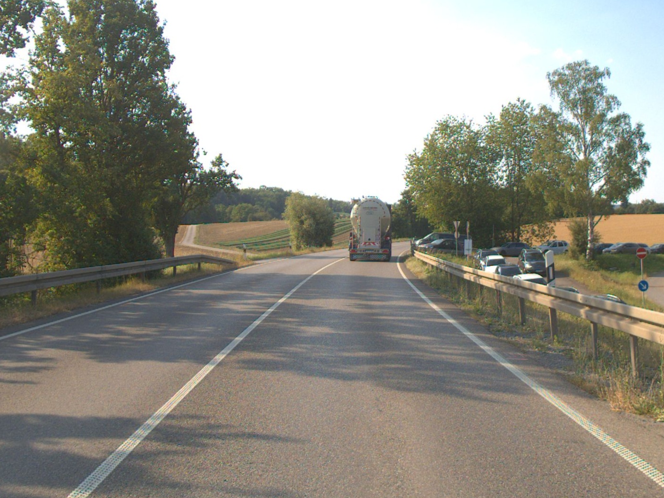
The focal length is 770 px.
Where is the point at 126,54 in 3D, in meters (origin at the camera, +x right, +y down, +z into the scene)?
(-7.75, -7.02, 29.01)

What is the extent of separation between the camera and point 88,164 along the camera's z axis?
94.0 ft

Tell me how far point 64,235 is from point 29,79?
16.6 ft

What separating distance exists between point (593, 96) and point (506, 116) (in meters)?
18.8

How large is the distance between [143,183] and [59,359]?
22.6 m

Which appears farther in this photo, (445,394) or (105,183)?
(105,183)

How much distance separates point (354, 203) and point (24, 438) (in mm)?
41462

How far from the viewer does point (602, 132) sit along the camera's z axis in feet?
198

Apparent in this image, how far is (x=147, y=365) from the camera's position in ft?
30.1

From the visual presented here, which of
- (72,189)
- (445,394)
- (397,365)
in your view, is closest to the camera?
(445,394)

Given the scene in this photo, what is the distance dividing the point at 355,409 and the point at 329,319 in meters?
7.33

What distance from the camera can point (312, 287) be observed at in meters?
22.3

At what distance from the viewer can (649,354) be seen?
404 inches

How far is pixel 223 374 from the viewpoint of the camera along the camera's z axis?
27.8 ft

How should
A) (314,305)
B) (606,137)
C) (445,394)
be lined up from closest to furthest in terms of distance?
(445,394)
(314,305)
(606,137)

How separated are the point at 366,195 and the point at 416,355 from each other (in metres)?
37.5

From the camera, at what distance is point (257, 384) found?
7800 mm

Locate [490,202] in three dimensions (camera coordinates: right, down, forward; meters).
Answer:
(16.49, -4.55, 79.17)

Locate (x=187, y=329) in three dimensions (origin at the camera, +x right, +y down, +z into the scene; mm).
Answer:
(-2354, 1249, 12591)

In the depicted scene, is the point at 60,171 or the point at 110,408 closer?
the point at 110,408

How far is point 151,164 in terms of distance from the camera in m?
29.4

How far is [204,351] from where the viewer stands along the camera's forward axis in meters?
10.1

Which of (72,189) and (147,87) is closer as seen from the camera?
(72,189)
